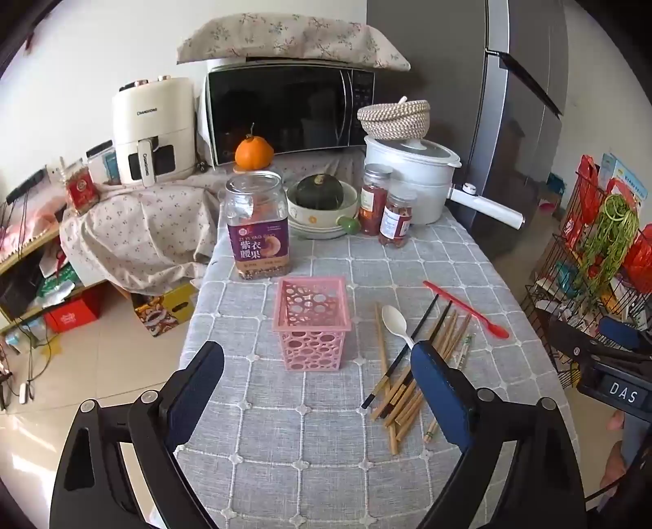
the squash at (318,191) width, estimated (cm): 9.9
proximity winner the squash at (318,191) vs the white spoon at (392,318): white spoon
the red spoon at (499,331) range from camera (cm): 33.8
